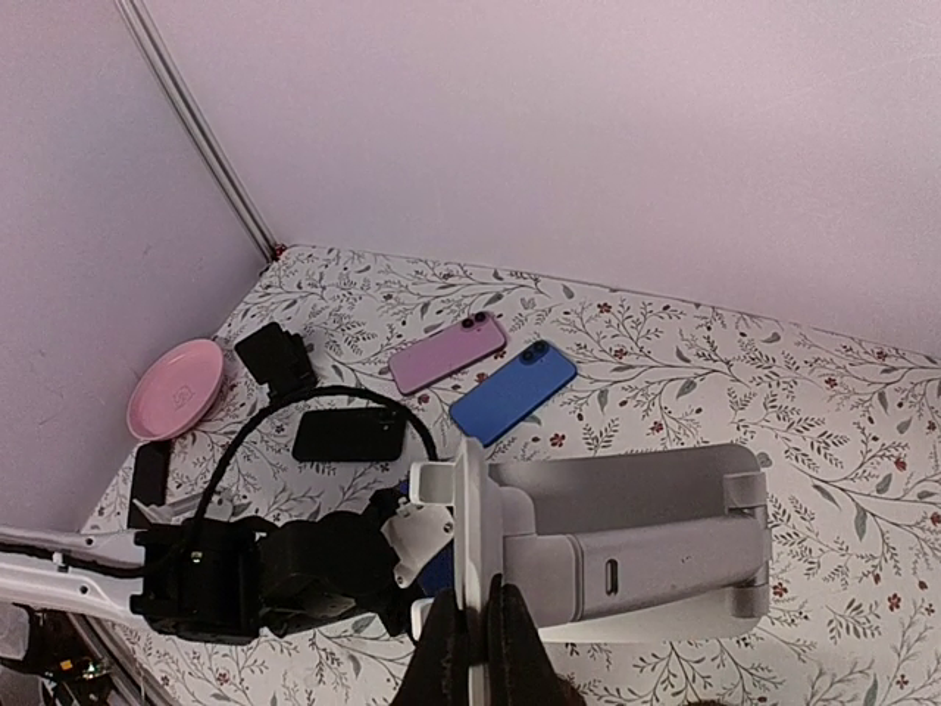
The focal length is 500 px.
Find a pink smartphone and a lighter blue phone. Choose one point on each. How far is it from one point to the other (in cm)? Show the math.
Pink smartphone: at (452, 349), depth ≈ 63.0 cm
Lighter blue phone: at (540, 371), depth ≈ 57.8 cm
Difference across the image ≈ 10.7 cm
Depth difference = 63.0 − 57.8 = 5.2 cm
Distance = √(difference across the image² + depth difference²) = √(10.7² + 5.2²) = 11.9 cm
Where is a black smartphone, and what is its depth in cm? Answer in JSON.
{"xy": [360, 433], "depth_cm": 58.4}
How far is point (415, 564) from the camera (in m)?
0.371
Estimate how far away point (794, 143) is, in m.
0.378
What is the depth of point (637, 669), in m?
0.359
